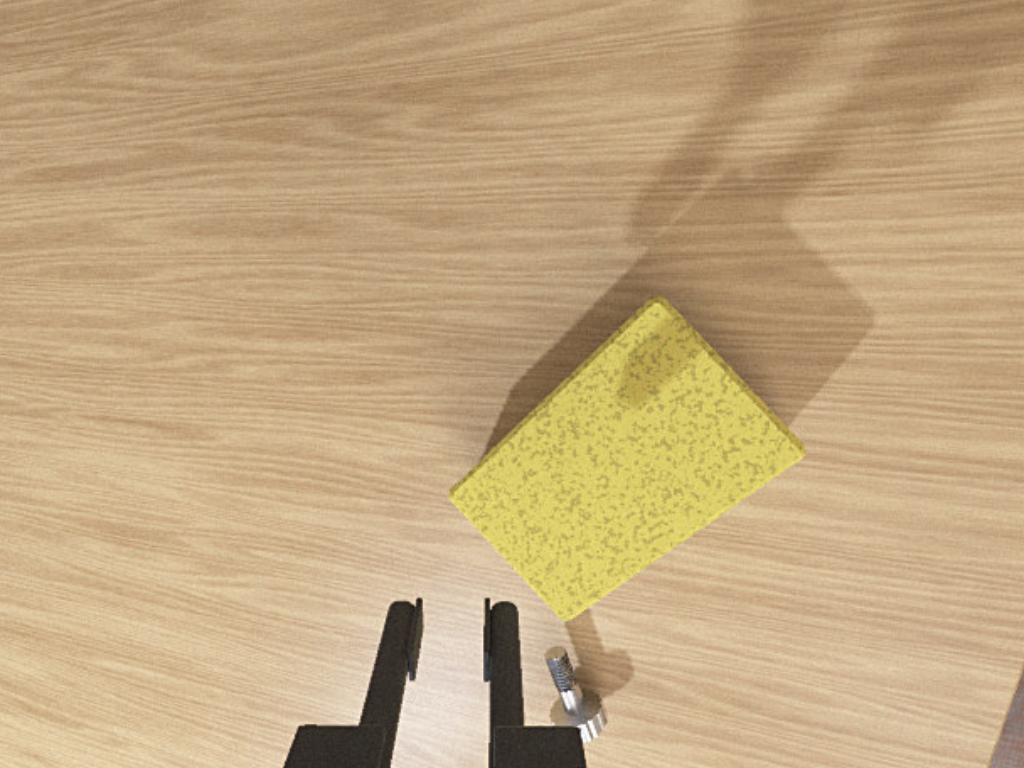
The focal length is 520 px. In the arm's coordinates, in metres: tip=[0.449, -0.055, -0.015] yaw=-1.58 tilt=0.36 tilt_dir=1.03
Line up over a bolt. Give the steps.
Bolt: pixel (575, 703)
Where the gripper would land: (505, 538)
Offset right in the picture ≈ 0.028 m
Offset up in the picture ≈ -0.080 m
Picture right, in the arm's axes = (cos(yaw), sin(yaw)) = (cos(-1.58), sin(-1.58)) = (-0.009, -1.000)
Picture up, in the arm's axes = (-sin(yaw), cos(yaw)) = (1.000, -0.009)
Move = offset right · picture right + offset up · picture up = 0.028 · (-0.009, -1.000) + (-0.080) · (1.000, -0.009) = (-0.080, -0.027) m
Goal = tip + move = (0.449, -0.055) + (-0.080, -0.027) = (0.369, -0.082) m
Length of the move = √((-0.080)² + (-0.027)²) = 0.084 m
Lined up before the move (within 0.02 m)? 0.084 ≥ 0.02, so no
